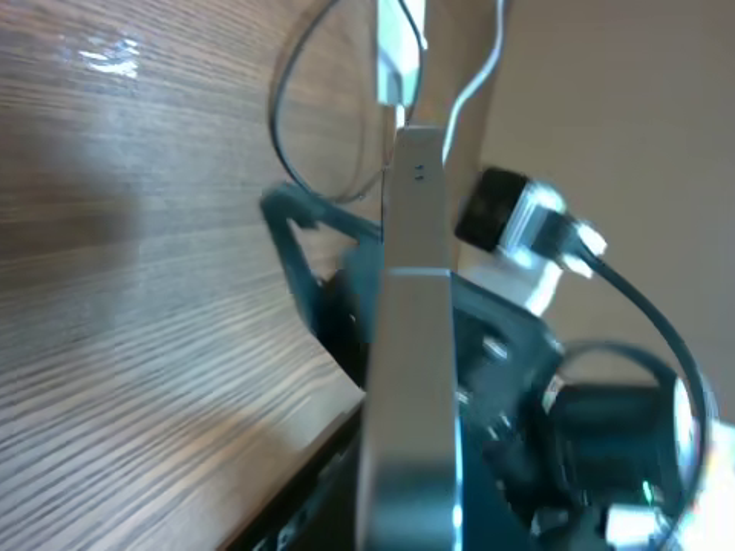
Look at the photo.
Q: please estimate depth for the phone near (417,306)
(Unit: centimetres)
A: 8.4 centimetres
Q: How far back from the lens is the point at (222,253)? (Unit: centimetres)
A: 30.8 centimetres
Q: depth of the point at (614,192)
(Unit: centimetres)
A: 80.4 centimetres
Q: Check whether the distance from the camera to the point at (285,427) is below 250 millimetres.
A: no
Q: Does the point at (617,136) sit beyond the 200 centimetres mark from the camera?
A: no
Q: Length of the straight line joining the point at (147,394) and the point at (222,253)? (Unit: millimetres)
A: 89 millimetres
